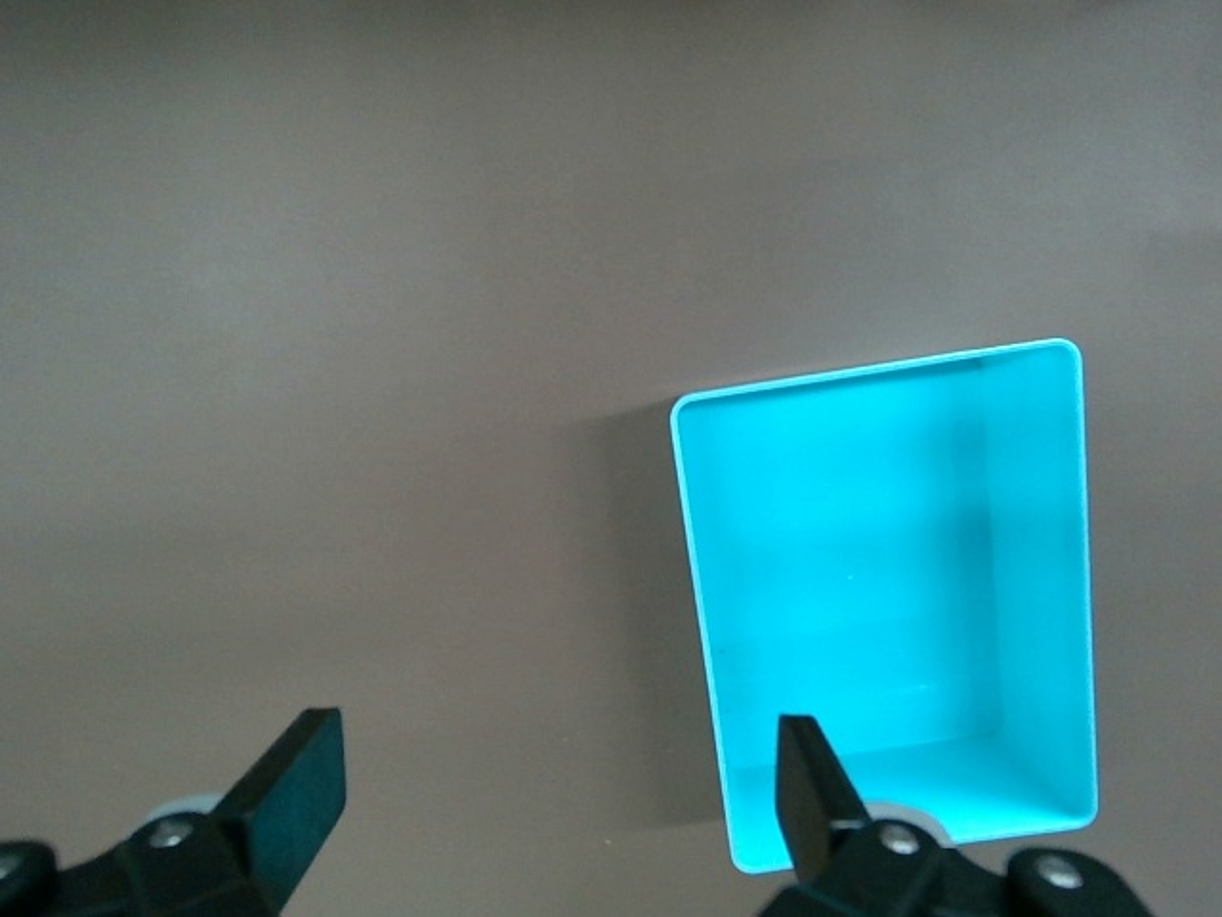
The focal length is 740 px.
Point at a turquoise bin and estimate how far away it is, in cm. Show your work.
Position in the image: (884, 516)
Opposite edges: (872, 366), (934, 817)
Size in pixels = √((934 − 872)² + (817 − 366)²) = 455 px
True size ≈ 31.7 cm
Distance = focal length × true size ÷ size in pixels = 740 × 31.7 ÷ 455 = 51.6 cm
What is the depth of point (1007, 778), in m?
0.526
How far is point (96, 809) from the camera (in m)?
0.586
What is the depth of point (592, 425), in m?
0.533
